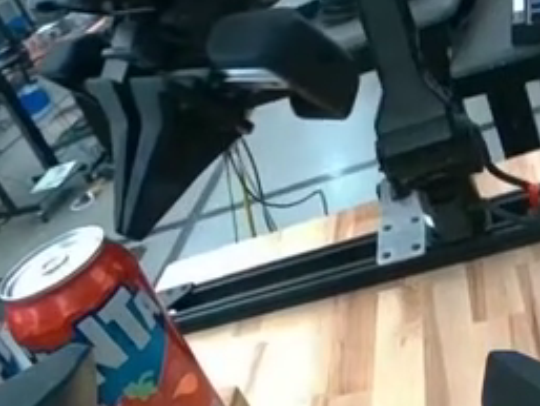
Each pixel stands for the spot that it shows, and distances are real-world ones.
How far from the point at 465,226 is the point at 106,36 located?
42.8 cm

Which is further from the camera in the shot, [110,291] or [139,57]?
[139,57]

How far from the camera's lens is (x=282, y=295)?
72.9 cm

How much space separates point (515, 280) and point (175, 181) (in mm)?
395

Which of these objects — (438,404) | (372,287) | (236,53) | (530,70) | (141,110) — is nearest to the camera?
(236,53)

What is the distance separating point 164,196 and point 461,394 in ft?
1.038

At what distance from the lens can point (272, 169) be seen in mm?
3311

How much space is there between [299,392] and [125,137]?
349 mm

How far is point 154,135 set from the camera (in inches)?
12.51

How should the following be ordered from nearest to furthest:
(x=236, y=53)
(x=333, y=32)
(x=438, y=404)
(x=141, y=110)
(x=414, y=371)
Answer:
(x=236, y=53) → (x=141, y=110) → (x=438, y=404) → (x=414, y=371) → (x=333, y=32)

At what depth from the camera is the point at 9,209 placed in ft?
14.465

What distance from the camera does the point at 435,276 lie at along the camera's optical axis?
2.192ft

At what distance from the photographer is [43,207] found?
4.317 m

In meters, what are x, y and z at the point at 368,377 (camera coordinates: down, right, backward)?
(0.151, 0.085, -0.584)

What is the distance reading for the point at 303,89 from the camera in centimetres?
27.6

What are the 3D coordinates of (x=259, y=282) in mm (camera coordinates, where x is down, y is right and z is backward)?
(92, -13, -779)

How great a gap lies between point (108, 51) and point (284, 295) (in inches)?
17.20

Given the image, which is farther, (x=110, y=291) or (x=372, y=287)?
(x=372, y=287)

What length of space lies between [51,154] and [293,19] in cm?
454.8

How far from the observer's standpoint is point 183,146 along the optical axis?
1.074 ft

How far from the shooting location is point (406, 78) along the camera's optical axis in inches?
23.99

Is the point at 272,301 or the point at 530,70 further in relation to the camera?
the point at 530,70

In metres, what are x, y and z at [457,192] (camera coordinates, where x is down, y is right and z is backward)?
(-0.009, 0.177, -0.663)
